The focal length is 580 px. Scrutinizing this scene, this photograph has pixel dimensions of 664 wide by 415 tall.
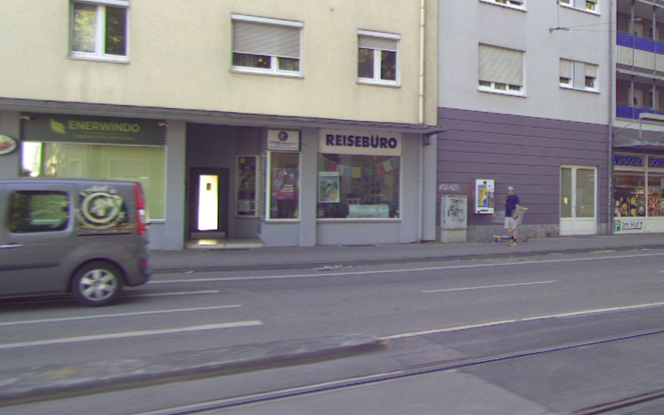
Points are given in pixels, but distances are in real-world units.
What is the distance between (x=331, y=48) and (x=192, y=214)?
6380mm

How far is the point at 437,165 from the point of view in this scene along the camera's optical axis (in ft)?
56.7

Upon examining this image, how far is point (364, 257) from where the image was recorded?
1418 centimetres

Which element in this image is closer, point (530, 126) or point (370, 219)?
point (370, 219)

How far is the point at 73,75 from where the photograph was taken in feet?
48.7

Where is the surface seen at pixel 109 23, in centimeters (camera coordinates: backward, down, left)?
(-1815, -522, 643)

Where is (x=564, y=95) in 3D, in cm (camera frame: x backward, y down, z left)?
(-1917, -378, -812)

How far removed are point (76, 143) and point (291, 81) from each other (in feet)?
18.1

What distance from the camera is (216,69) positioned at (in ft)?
51.2

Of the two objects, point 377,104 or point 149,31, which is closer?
point 149,31

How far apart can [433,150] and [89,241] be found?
1083 centimetres

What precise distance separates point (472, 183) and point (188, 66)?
28.5 ft

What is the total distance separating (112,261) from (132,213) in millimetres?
702

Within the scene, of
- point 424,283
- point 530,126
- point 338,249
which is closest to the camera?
point 424,283

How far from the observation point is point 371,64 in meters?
16.7

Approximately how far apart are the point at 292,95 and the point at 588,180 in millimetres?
11276

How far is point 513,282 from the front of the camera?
379 inches

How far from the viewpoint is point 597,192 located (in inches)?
786

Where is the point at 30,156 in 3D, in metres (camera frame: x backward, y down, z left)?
(-15.43, -1.22, 7.22)

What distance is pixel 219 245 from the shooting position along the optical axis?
604 inches

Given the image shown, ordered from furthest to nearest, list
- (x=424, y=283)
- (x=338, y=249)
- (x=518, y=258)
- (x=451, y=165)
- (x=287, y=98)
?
(x=451, y=165), (x=287, y=98), (x=338, y=249), (x=518, y=258), (x=424, y=283)

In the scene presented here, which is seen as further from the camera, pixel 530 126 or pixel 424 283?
pixel 530 126

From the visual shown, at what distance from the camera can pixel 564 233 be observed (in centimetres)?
1833
